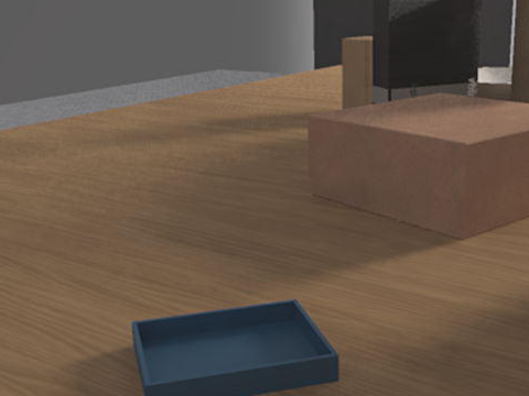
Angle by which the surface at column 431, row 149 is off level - 90 deg
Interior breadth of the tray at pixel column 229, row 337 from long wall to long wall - 5 cm
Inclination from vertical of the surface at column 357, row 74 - 0 deg
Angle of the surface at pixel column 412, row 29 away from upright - 0 deg
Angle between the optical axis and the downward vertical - 74 deg
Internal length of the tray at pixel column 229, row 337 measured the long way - 6 cm
